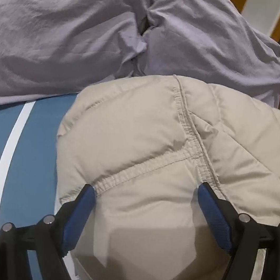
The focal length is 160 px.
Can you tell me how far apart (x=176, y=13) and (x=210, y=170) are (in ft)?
1.14

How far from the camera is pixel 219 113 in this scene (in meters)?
0.13

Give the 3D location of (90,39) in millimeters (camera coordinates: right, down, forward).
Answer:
(-103, -207, 275)

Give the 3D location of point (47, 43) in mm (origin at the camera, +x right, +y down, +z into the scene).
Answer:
(-185, -193, 239)

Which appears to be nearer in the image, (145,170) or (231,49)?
(145,170)

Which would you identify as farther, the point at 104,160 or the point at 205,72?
the point at 205,72

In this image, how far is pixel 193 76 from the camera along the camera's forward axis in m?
0.34

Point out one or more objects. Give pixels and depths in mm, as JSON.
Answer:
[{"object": "lilac pillows", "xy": [42, 40], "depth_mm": 232}, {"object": "beige puffer jacket", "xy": [182, 142], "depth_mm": 119}]

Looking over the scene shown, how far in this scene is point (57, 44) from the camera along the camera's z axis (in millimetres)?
248

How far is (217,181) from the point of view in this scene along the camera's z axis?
0.350 ft

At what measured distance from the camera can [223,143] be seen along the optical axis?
0.11m

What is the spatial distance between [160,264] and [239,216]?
0.06m

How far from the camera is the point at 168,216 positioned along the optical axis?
100 mm

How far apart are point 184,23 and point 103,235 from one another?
1.302 feet

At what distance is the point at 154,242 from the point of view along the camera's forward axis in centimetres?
9.2

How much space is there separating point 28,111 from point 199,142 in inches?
13.73

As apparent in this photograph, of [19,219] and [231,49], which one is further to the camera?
[231,49]

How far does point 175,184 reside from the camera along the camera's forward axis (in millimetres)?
108
